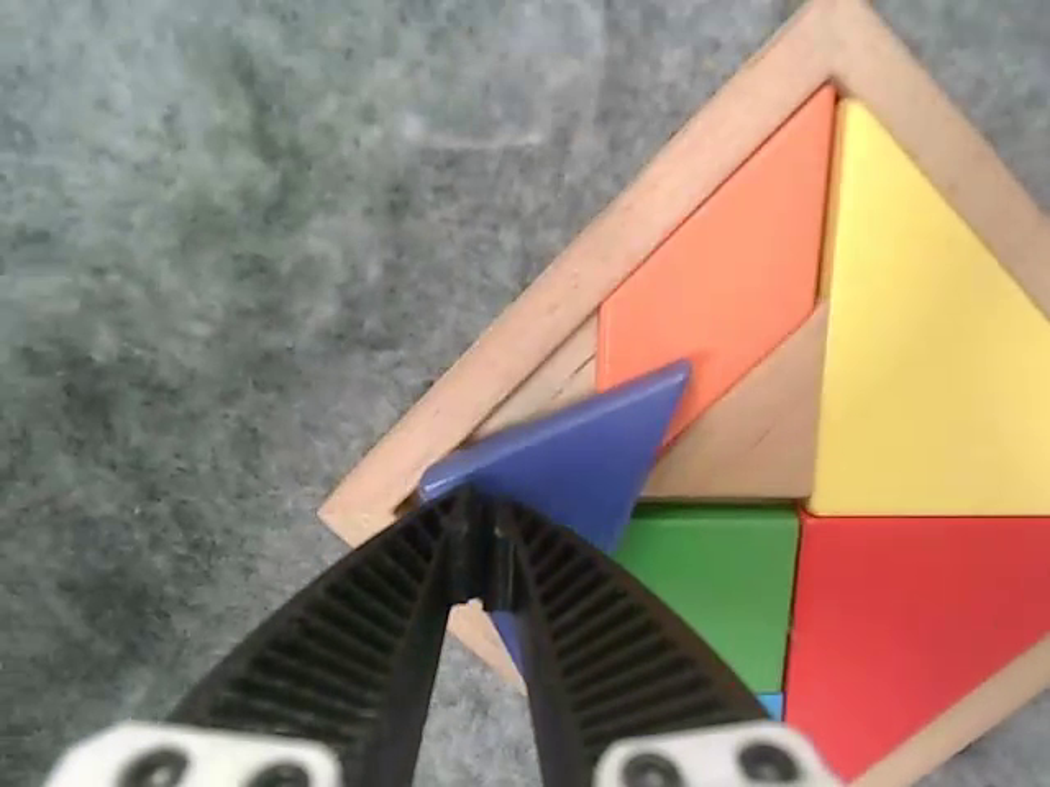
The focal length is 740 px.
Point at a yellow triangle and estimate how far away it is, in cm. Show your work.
Position in the image: (919, 328)
Opposite edges: (930, 182), (930, 515)
Span in pixels = 515 - 182 = 333 px
Physical span: about 5.7 cm
Distance = focal length * physical span / span in pixels = 740 * 5.7 / 333 = 12.7 cm
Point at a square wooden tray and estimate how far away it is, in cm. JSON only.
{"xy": [542, 313], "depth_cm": 12.7}
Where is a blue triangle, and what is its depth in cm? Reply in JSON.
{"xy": [576, 451], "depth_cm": 12.6}
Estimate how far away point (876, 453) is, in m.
0.129
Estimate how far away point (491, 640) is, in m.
0.144
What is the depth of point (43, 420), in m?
0.140
